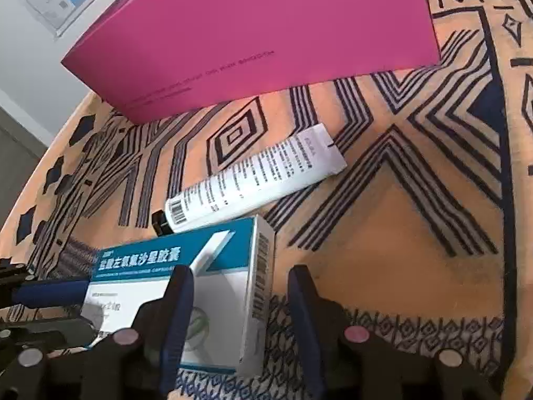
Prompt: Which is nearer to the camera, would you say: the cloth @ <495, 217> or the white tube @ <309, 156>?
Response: the cloth

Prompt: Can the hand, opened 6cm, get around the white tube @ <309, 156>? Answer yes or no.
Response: yes

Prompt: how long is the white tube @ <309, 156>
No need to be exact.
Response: 10cm

